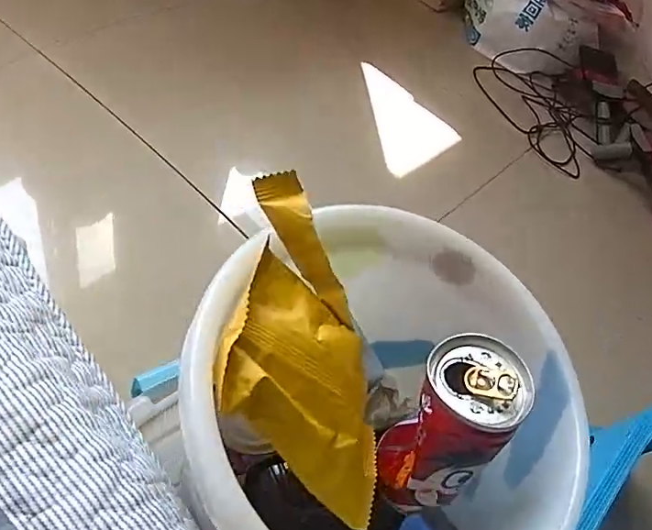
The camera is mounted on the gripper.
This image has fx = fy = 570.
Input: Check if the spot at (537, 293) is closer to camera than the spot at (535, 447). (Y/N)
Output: N
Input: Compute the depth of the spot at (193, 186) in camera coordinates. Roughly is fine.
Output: Close to 668 mm.
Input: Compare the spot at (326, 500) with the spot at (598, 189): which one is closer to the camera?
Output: The spot at (326, 500) is closest.
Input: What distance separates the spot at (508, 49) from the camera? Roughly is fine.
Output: The camera is 1147 mm from the spot at (508, 49).
